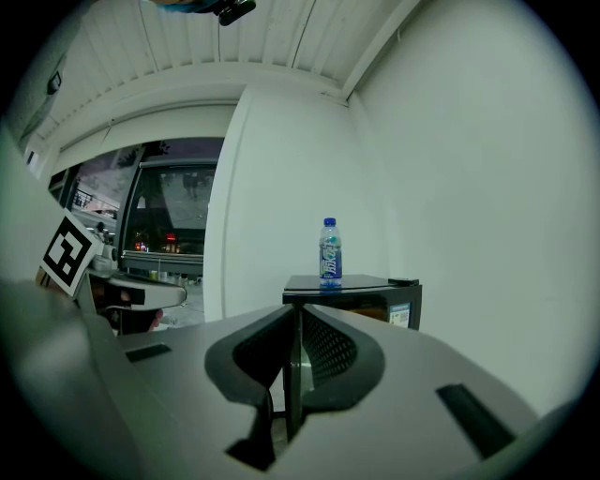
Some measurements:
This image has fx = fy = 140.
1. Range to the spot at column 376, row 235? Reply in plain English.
Around 0.871 m.
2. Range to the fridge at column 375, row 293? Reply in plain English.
Around 0.305 m.
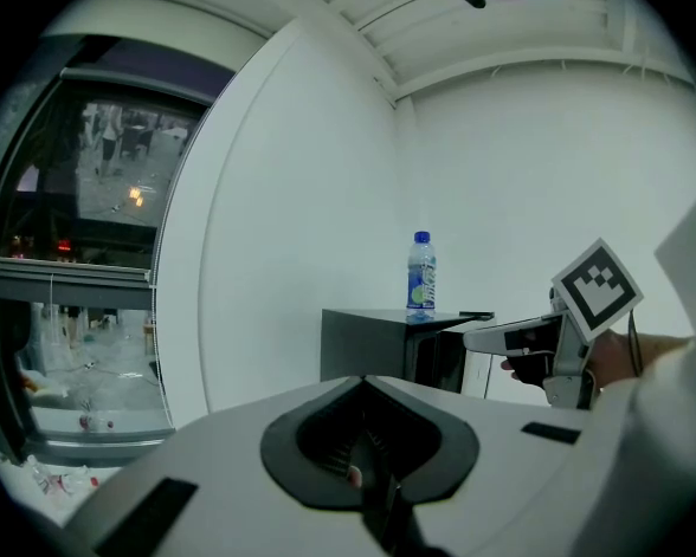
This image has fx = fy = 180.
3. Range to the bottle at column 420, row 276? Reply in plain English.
Around 0.386 m.
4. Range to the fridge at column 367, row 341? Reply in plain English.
Around 0.352 m.
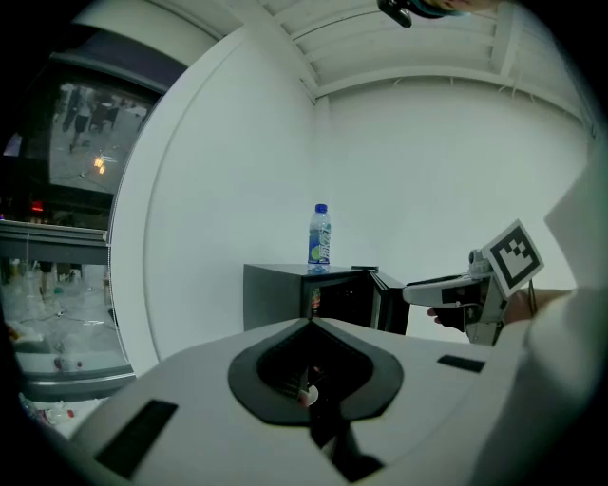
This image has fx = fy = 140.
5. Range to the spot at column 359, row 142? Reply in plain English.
Around 0.960 m.
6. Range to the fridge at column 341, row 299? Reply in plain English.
Around 0.548 m.
